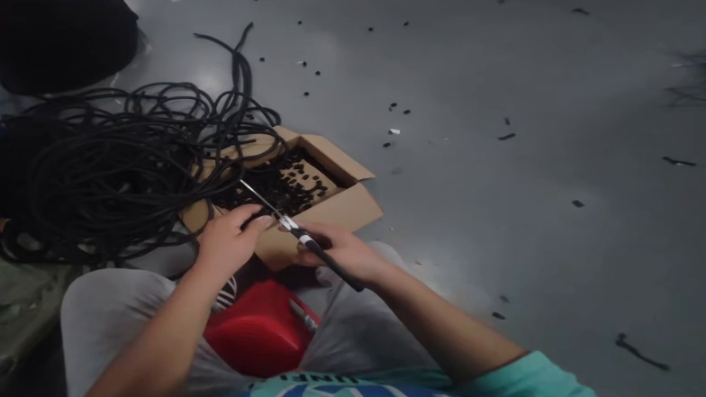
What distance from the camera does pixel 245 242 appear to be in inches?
10.99

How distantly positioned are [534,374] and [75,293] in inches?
20.08

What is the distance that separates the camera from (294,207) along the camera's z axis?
0.971 m

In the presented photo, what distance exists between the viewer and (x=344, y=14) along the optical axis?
1473 mm

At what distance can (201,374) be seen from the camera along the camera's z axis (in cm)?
31.3

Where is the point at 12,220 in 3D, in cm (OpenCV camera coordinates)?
(-121.2, 12.0, 71.2)

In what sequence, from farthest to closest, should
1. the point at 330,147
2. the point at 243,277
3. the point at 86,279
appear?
the point at 330,147
the point at 243,277
the point at 86,279

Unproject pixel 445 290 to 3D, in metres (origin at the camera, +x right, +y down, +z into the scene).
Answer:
(0.257, 0.369, 1.034)

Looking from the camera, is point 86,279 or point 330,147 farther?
point 330,147

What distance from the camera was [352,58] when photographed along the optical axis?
1379mm

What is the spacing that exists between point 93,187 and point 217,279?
0.851 m

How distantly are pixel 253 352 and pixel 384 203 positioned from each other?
2.614 ft

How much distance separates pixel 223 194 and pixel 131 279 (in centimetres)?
59.8

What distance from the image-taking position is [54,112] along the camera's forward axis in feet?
3.072

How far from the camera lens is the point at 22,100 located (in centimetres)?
96.0

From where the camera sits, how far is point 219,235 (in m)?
0.262

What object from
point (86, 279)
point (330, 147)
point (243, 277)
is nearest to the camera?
point (86, 279)

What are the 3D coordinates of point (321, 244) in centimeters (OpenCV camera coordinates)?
(-3.5, 6.7, 32.7)

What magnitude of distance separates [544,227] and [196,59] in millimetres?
1711

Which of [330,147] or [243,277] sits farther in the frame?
[330,147]

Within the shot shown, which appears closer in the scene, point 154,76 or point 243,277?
point 243,277

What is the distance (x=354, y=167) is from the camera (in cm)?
103.6

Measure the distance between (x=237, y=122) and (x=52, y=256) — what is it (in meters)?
0.941
